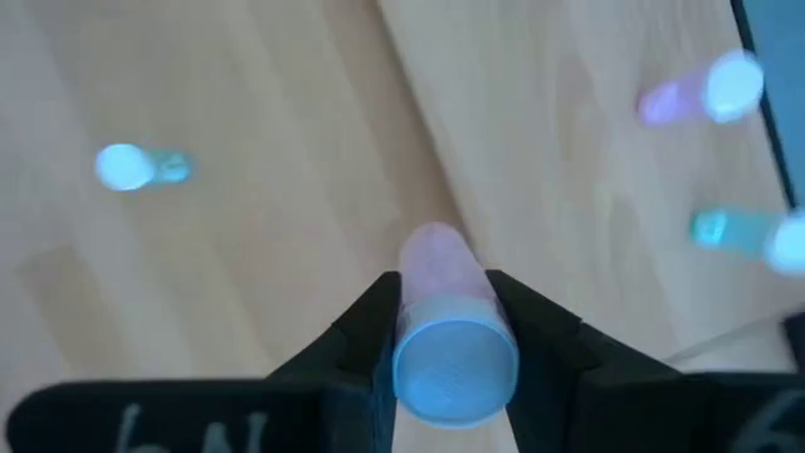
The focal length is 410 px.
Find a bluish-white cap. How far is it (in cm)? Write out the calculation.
Location: (123, 162)
Edge pixels: (126, 144), (126, 190)
Apparent size = 190 - 144 = 46 px
Real size ≈ 2.7 cm
Distance = focal length * real size / apparent size = 410 * 2.7 / 46 = 24.1 cm
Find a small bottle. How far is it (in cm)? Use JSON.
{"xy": [717, 93], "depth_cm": 18.4}
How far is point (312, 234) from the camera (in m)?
0.301
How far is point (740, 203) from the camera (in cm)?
25.3
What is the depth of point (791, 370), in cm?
31.4
